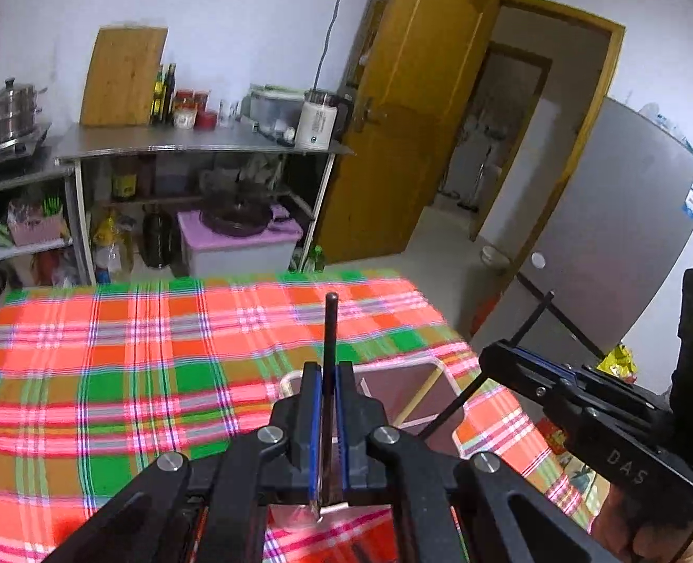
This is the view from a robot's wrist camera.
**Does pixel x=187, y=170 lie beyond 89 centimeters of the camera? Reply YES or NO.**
YES.

